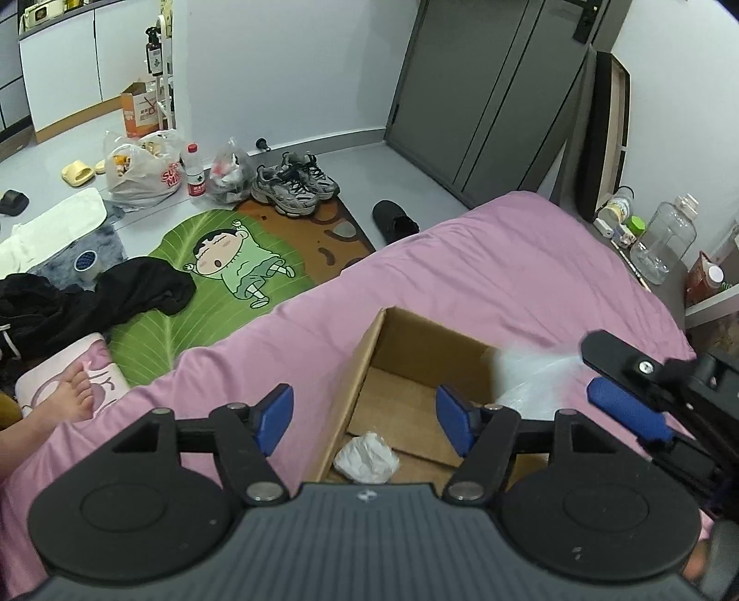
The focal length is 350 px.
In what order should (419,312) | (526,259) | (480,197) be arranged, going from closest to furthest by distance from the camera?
(419,312) < (526,259) < (480,197)

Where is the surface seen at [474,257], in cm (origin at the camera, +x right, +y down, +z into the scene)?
(14.2, -6.7, 43.2)

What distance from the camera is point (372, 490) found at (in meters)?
0.06

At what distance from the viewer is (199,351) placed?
29.8cm

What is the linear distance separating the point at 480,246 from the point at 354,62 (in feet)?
3.56

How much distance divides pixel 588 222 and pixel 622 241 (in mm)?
96

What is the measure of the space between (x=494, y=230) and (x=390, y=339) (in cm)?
29.7

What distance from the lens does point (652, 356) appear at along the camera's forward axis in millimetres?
400

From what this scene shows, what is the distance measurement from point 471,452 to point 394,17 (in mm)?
1472

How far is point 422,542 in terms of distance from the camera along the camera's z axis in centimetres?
4.7

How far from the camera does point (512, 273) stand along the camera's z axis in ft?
1.41

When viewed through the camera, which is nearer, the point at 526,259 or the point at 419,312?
the point at 419,312

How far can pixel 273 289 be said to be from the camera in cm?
88.6

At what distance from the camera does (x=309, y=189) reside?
1.05 meters

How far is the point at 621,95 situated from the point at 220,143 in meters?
1.28

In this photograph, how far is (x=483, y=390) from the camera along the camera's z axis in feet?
0.94

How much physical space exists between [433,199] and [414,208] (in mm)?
123

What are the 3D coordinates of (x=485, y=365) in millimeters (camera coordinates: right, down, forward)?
(96, 45, 262)

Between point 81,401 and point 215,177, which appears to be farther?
point 215,177

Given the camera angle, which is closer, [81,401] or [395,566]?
[395,566]

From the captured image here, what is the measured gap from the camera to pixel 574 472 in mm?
59

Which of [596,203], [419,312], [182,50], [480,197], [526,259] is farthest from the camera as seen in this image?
[480,197]

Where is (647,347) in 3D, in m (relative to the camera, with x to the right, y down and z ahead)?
(0.444, 0.062, 0.406)
